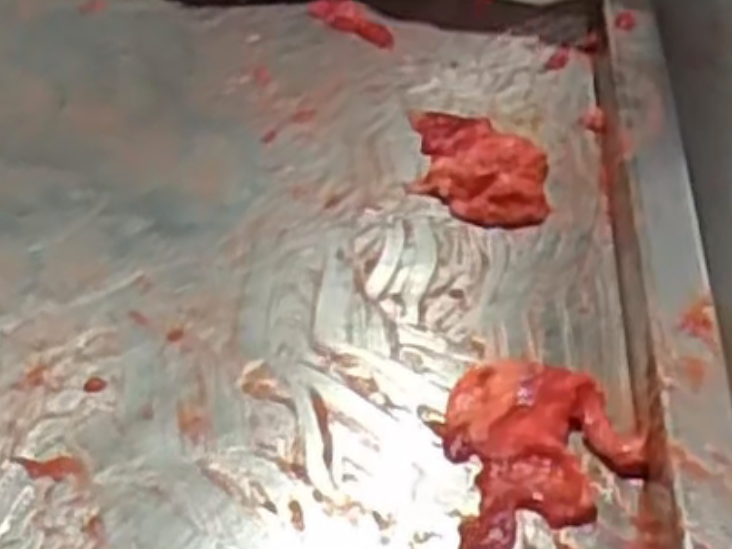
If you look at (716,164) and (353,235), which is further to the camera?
(716,164)

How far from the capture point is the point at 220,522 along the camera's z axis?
2.134 feet

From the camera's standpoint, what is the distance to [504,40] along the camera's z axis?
0.96 m

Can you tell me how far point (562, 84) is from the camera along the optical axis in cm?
92.0

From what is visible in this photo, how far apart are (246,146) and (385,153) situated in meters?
0.11

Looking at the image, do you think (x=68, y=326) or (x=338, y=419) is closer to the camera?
(x=338, y=419)

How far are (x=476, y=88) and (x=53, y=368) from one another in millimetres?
392

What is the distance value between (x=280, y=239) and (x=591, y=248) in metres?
0.21

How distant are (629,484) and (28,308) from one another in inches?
15.63

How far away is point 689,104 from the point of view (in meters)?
1.11

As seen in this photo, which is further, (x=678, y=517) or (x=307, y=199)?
(x=307, y=199)

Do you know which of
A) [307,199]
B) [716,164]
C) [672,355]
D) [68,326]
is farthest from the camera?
[716,164]

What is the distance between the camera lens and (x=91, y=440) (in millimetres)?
697

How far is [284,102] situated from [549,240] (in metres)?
0.24

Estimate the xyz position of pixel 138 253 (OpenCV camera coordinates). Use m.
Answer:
(-0.157, -0.014, 0.814)

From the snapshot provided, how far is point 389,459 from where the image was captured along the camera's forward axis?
675 millimetres

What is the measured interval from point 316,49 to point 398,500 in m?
0.44

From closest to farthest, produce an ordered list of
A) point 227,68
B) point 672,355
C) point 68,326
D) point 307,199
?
point 672,355
point 68,326
point 307,199
point 227,68

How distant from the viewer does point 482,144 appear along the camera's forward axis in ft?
2.77

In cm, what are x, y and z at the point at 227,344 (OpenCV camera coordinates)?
(-8.7, 4.4, 74.8)

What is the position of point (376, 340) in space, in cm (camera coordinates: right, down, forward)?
(0.7, 4.1, 74.1)

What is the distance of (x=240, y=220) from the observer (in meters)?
0.83

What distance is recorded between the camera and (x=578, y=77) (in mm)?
923
